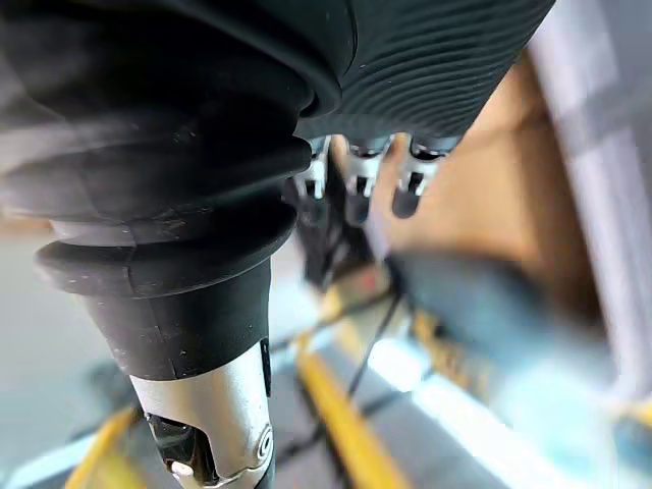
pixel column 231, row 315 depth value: 6.9 centimeters.
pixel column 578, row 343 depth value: 29.1 centimeters.
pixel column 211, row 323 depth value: 6.7 centimeters.
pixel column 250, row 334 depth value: 7.7 centimeters.
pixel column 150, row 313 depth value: 6.2 centimeters.
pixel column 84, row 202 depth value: 4.6 centimeters.
